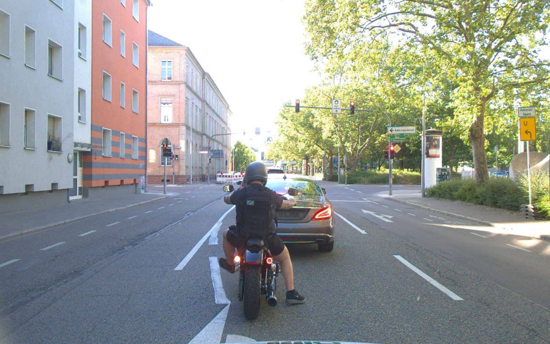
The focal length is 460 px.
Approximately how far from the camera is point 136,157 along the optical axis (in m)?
29.4

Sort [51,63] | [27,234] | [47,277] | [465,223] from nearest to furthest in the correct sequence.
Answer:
1. [47,277]
2. [27,234]
3. [465,223]
4. [51,63]

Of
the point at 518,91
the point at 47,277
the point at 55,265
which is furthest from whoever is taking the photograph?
the point at 518,91

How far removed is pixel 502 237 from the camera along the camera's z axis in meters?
11.3

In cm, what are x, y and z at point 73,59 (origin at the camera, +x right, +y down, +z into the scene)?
(-874, -444, 1960)

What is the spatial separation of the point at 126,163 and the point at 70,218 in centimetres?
1265

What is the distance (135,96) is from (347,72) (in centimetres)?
1389

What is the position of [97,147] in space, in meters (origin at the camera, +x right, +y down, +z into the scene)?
(-8.26, -0.94, 20.97)

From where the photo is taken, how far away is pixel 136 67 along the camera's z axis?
28854 mm

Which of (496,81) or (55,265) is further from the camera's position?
(496,81)

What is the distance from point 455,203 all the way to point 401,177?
31422 millimetres

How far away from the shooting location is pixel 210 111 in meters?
65.9

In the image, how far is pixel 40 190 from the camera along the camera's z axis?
55.4ft

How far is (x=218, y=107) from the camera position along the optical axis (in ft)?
251

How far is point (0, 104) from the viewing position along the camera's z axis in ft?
48.6

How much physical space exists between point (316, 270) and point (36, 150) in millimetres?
13162

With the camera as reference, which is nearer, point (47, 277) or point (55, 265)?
point (47, 277)

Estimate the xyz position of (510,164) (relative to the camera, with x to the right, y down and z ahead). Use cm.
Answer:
(918, -17, 1835)

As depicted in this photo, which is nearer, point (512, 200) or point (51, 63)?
point (512, 200)

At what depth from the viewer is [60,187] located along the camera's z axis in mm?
18453

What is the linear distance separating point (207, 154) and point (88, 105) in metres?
42.0

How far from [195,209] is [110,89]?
987cm

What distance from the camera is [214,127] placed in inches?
2787
